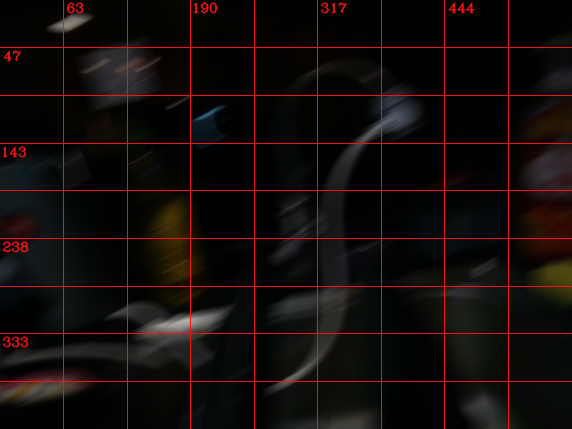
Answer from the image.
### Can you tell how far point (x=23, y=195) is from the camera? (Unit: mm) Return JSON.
{"estimate_mm": 438}

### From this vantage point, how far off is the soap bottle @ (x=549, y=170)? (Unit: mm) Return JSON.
{"estimate_mm": 437}

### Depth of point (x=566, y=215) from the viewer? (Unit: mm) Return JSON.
{"estimate_mm": 443}

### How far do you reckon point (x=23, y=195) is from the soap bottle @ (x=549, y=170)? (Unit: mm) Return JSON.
{"estimate_mm": 644}

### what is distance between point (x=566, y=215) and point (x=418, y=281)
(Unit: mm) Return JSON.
{"estimate_mm": 195}

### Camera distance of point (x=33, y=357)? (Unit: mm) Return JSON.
{"estimate_mm": 405}

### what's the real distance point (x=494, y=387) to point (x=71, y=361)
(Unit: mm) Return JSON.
{"estimate_mm": 509}

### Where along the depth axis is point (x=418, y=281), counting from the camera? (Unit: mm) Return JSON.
{"estimate_mm": 491}

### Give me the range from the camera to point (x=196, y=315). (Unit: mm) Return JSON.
{"estimate_mm": 490}

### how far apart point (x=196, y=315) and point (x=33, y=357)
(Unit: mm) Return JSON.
{"estimate_mm": 186}

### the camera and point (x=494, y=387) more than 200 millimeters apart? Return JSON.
{"estimate": true}

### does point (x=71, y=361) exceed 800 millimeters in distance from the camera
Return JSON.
{"estimate": false}

